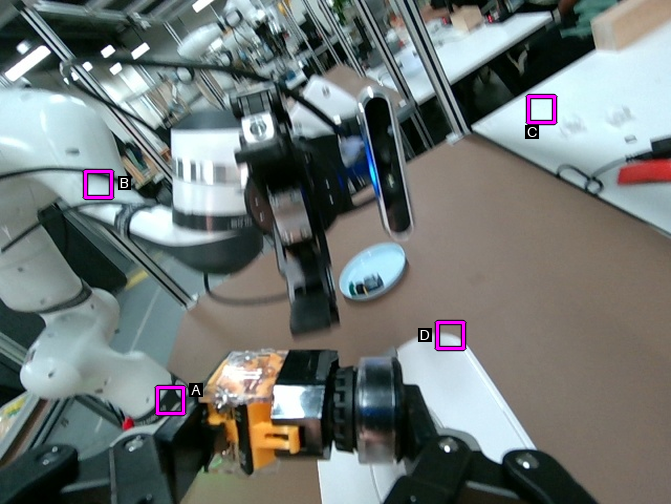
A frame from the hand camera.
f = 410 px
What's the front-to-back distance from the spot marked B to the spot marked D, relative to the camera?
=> 11.9 in
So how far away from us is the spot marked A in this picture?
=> 34.0 in
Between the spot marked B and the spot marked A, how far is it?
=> 23.2 in
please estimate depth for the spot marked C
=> 46.9 in
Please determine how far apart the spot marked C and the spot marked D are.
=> 32.8 in
